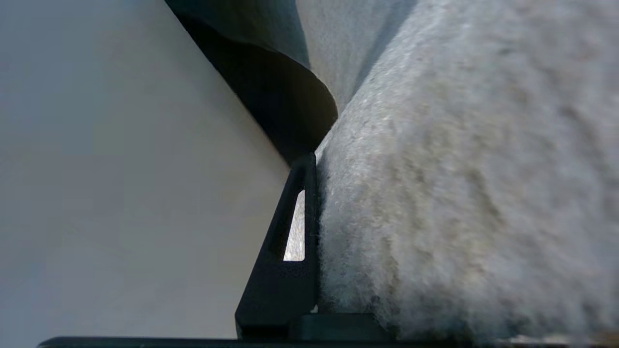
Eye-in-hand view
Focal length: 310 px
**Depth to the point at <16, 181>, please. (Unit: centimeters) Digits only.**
20.7

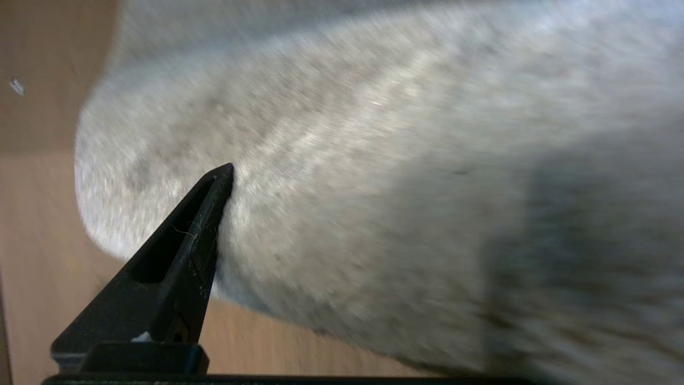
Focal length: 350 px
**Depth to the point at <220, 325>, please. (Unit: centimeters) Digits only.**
23.7

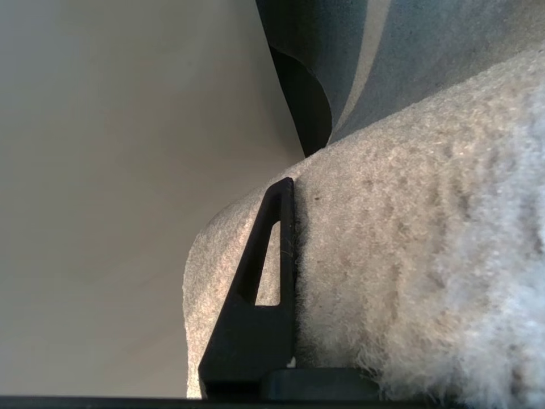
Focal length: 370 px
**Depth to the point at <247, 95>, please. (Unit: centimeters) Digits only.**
29.9

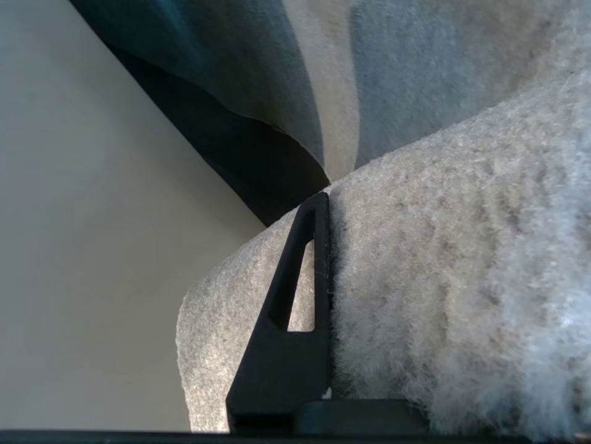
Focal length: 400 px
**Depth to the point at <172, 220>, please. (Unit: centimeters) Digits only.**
32.3

